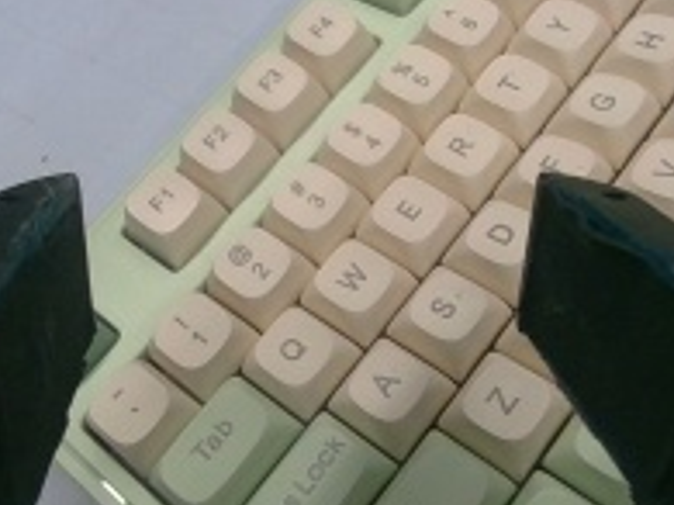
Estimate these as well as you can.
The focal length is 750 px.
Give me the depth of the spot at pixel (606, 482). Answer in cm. 12.5 centimetres
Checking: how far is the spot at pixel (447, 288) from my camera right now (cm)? 14.7 centimetres
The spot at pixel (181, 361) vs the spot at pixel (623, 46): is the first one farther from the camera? No
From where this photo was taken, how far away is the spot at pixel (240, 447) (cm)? 13.7 centimetres
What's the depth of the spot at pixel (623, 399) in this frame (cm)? 9.1 centimetres
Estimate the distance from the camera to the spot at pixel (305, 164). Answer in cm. 16.4 centimetres
